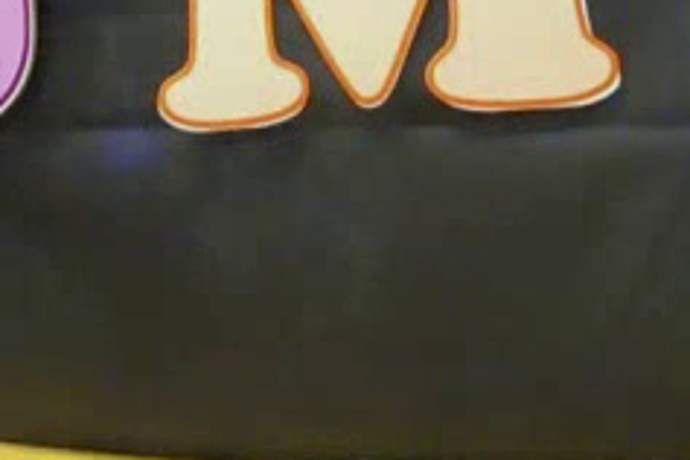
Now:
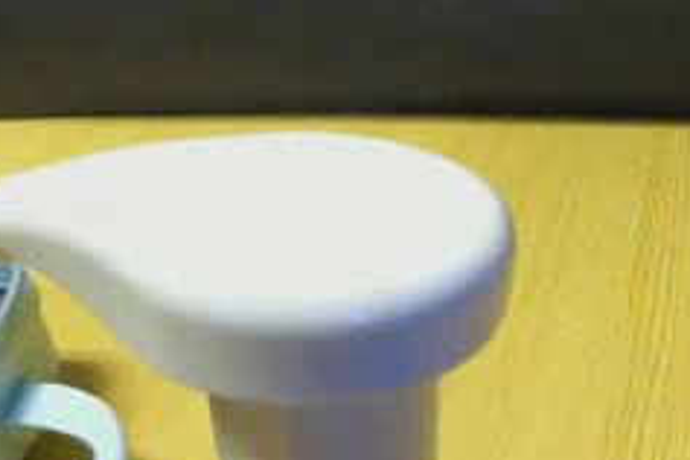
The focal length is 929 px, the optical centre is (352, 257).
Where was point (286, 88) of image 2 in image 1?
[209, 436]
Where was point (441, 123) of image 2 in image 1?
out of view
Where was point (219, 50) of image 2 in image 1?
[152, 400]
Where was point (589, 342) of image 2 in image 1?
out of view
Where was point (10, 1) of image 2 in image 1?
out of view
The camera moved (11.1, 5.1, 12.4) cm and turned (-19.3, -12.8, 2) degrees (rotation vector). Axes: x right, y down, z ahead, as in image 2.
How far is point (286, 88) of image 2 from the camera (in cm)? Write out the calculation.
In image 1: (209, 436)
Lens distortion: too large to triangulate
Estimated depth ≈ 71.2 cm
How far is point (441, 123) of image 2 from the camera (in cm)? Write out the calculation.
In image 1: out of view, so can't triangulate
Estimated depth ≈ 68.3 cm
